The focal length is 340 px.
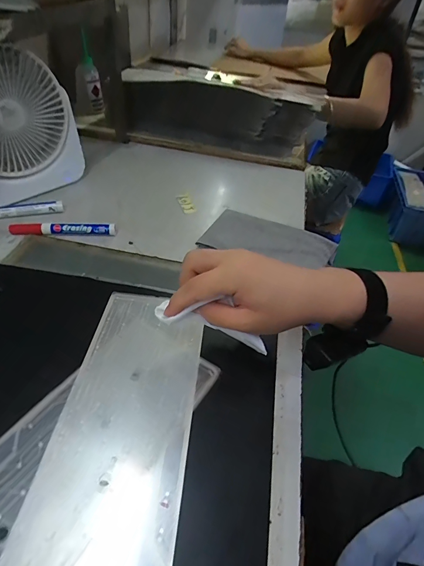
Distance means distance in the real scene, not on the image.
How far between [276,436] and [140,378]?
13.4 cm

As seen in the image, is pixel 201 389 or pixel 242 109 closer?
pixel 201 389

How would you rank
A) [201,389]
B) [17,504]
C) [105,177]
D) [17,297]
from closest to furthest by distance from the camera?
[17,504] < [201,389] < [17,297] < [105,177]

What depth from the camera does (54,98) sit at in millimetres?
501

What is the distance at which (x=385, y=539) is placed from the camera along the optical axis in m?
0.39

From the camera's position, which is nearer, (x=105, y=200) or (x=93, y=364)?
(x=93, y=364)

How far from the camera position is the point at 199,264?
309 mm

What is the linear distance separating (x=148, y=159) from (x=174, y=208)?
0.16m

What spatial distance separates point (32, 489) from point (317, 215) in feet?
3.96

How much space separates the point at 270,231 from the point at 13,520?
425mm

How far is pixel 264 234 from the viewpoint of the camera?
501 mm

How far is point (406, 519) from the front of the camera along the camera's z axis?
0.40 meters

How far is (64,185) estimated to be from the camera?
57.1 cm

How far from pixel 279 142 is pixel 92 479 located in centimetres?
69.8

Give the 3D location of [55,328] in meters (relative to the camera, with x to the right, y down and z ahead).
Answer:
(-0.175, 0.051, 0.381)

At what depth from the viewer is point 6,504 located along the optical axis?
0.796ft

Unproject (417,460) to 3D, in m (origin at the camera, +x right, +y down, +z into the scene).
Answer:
(0.286, 0.247, 0.473)

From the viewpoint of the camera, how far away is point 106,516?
9.60 inches

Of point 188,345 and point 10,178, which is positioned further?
point 10,178

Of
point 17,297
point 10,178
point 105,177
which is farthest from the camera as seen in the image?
point 105,177

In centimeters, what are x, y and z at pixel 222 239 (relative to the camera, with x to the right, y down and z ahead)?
(1.5, -6.1, 48.3)

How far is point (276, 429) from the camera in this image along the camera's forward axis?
0.30 meters

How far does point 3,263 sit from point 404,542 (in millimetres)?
575
